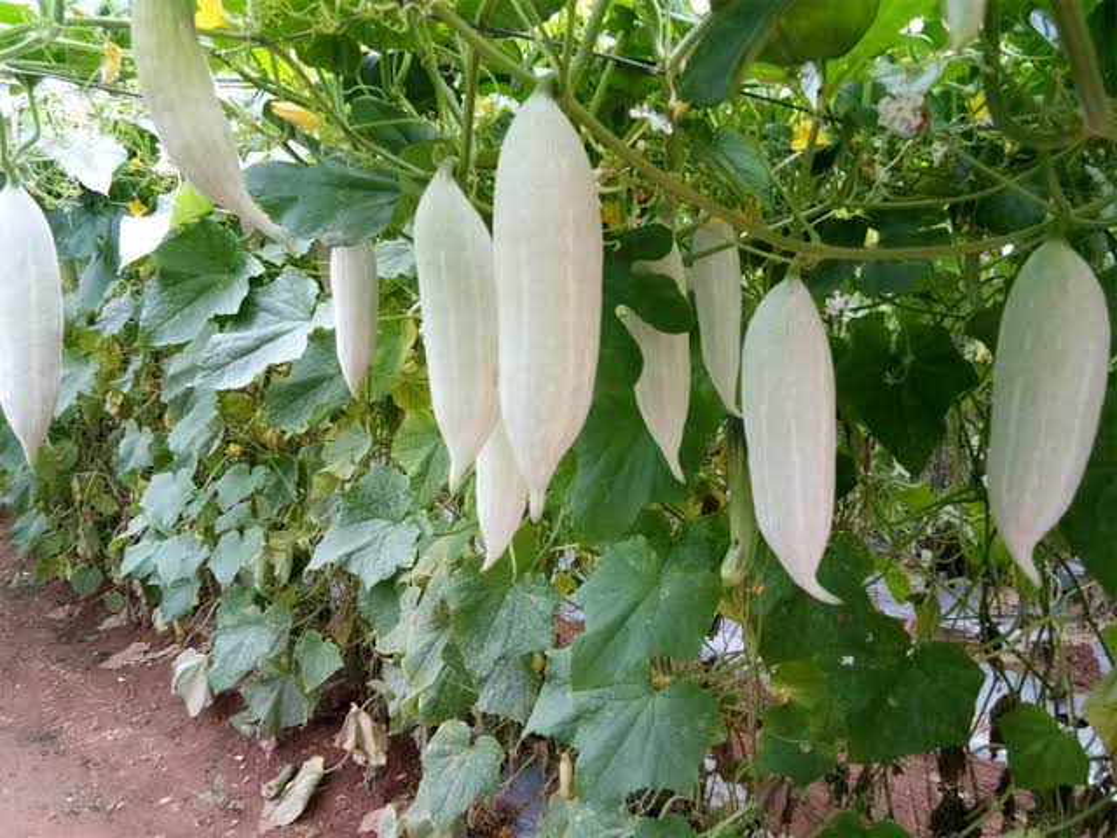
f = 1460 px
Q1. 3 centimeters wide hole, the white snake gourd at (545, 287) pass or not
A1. nope

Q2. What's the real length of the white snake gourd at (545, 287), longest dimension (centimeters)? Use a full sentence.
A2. Judging from the image, the white snake gourd at (545, 287) is about 30.0 centimeters long.

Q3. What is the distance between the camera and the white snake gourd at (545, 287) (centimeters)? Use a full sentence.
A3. The camera is separated from the white snake gourd at (545, 287) by 101.6 centimeters.

